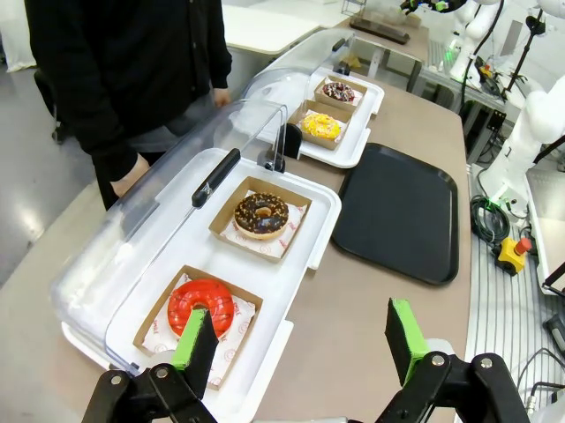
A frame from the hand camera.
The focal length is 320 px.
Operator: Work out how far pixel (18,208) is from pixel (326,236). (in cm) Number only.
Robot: 177.8
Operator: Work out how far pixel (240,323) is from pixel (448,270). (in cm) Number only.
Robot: 38.8
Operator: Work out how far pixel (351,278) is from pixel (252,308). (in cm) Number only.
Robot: 17.2
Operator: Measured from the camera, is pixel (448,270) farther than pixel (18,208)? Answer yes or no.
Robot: No
